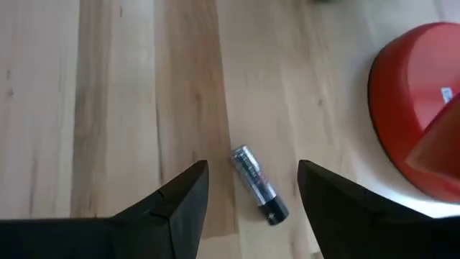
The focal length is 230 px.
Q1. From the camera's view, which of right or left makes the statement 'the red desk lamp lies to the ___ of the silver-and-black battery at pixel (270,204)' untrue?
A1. Left.

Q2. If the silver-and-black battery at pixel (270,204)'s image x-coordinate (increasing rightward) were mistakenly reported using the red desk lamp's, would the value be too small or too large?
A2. Too large.

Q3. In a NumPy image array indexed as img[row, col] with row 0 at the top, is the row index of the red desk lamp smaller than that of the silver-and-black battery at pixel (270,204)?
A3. Yes.

